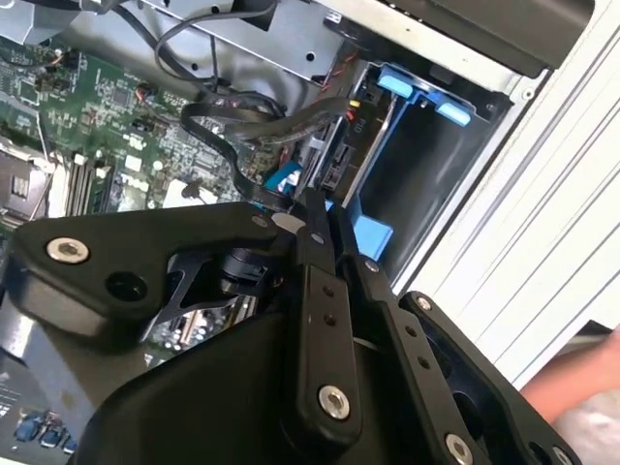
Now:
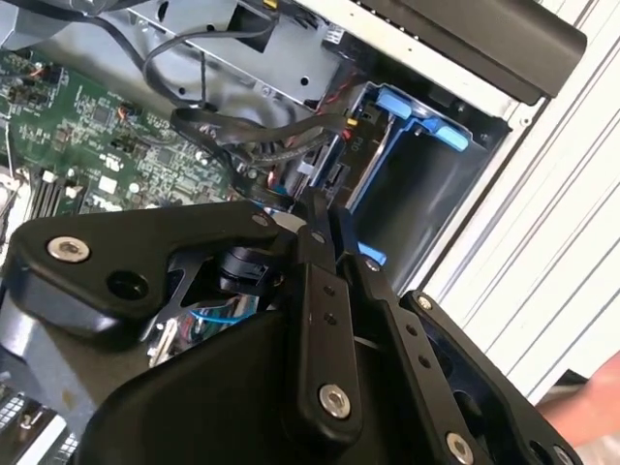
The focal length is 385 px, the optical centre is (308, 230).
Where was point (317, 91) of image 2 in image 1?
[323, 66]
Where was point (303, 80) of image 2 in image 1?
[309, 56]
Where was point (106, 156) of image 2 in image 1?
[129, 136]
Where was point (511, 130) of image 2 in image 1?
[512, 104]
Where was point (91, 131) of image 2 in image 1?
[113, 112]
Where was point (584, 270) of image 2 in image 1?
[606, 226]
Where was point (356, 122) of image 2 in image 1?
[358, 104]
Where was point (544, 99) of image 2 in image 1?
[547, 70]
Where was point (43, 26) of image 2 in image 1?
[59, 19]
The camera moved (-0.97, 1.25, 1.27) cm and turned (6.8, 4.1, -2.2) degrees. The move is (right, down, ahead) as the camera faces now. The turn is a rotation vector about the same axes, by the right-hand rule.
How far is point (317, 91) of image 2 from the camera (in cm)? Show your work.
Same point in image 1: (323, 66)
Lens distortion: small
Without the rotation = (323, 66) rotated by (-6.8, -4.1, 2.2) degrees = (301, 118)
Shift in y = 118 - 91 = 27 px
Pixels from centre = 118 - 230 = -112 px
Depth = (focal length · move down - pixels from centre · move ahead) / shift = (385 · 1.25 - (-112) · 1.27) / 27 = (481.25 - (-142.24)) / 27 = 623.49 / 27 = 23.1 cm
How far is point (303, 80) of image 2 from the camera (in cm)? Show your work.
Same point in image 1: (309, 56)
Lens distortion: small
Without the rotation = (309, 56) rotated by (-6.8, -4.1, 2.2) degrees = (288, 108)
Shift in y = 108 - 80 = 28 px
Pixels from centre = 108 - 230 = -122 px
Depth = (focal length · move down - pixels from centre · move ahead) / shift = (385 · 1.25 - (-122) · 1.27) / 28 = (481.25 - (-154.94)) / 28 = 636.19 / 28 = 22.7 cm
